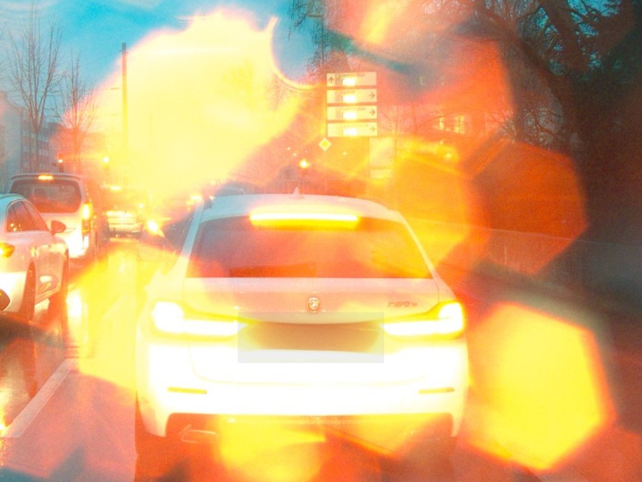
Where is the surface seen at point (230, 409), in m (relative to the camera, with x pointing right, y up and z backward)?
(-0.44, -0.77, -4.91)

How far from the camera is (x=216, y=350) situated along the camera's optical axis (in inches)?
196

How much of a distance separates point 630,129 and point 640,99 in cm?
75

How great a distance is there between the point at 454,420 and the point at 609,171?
12.6m

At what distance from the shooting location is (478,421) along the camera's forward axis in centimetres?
502

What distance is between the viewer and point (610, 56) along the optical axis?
14.7 metres

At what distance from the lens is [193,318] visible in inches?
195

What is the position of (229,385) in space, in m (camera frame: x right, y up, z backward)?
(-0.45, -0.67, -4.96)

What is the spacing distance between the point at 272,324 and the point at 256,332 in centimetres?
9

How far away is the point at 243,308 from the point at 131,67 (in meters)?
56.9

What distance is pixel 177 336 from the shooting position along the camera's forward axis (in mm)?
4965

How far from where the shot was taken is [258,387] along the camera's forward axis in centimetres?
497

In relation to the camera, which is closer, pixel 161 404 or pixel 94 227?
pixel 161 404

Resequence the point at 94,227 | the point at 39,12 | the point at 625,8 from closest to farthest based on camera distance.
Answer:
the point at 625,8 → the point at 94,227 → the point at 39,12

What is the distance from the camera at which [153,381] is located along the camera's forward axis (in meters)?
5.12

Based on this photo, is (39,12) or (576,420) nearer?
(576,420)

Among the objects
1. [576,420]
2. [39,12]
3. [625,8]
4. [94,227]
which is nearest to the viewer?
[576,420]

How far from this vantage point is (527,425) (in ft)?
16.5

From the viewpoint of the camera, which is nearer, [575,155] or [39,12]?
[575,155]

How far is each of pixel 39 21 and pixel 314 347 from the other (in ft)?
101

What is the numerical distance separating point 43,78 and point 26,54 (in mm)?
968

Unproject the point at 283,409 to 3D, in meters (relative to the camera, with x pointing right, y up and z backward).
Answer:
(-0.18, -0.78, -4.96)

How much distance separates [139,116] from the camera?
60.2 metres
